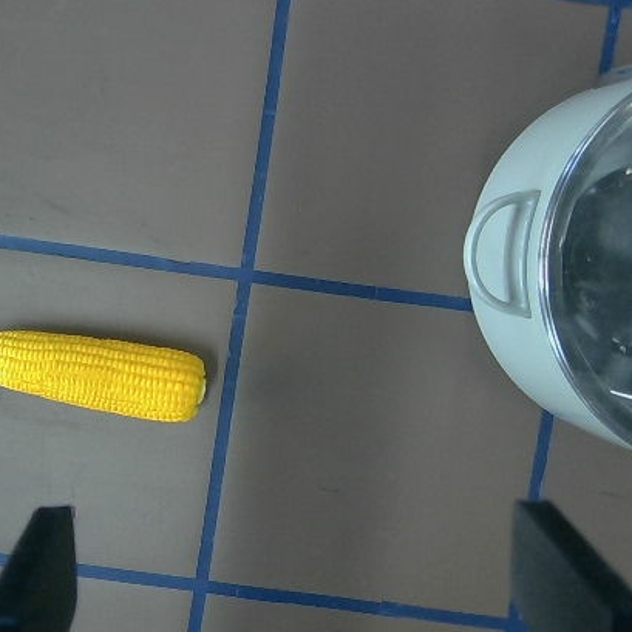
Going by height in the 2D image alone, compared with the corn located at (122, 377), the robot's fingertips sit lower.
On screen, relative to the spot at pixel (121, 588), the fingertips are higher.
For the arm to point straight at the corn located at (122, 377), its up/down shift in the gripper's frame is 0.055m down.
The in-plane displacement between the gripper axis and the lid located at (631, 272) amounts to 0.267m to the right and 0.015m up.
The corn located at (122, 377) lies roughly 0.341m from the fingertips.
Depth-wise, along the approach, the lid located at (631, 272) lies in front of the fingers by 0.342m.
